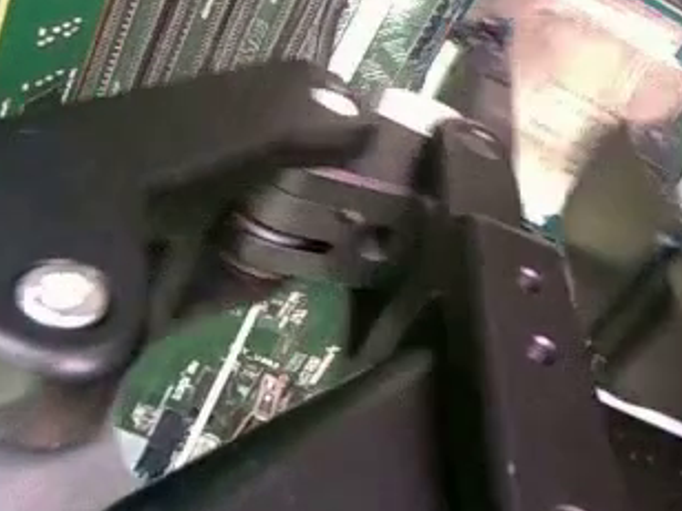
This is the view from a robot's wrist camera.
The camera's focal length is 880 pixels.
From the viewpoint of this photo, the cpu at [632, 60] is 14.6 centimeters away.
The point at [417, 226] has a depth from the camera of 10.6 centimeters.
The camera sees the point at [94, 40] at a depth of 16.6 centimeters.
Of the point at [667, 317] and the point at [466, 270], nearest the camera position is the point at [466, 270].
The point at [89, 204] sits 7.9 centimeters from the camera.
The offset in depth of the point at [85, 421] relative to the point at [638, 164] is -6.4 centimeters.
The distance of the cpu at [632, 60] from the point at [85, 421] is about 11.2 centimeters.
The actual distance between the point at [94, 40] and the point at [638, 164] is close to 10.0 centimeters.
